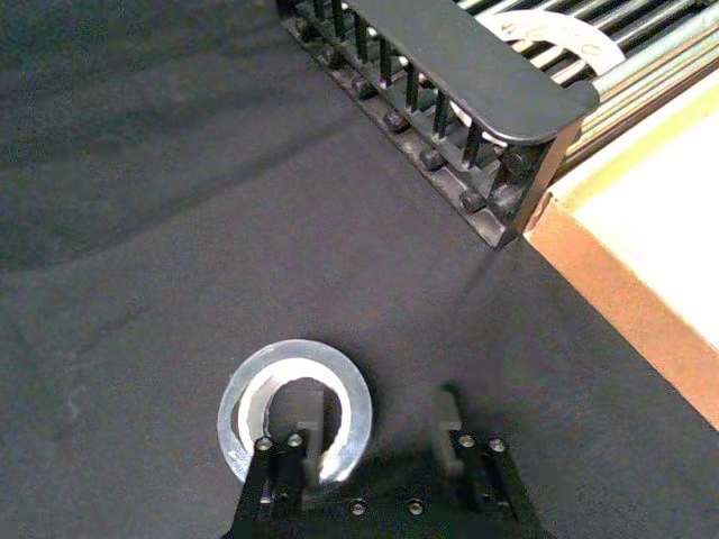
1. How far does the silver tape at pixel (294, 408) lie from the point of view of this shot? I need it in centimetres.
18.9 cm
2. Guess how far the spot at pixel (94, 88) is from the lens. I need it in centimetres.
28.3 cm
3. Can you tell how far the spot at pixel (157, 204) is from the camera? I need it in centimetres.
24.1 cm
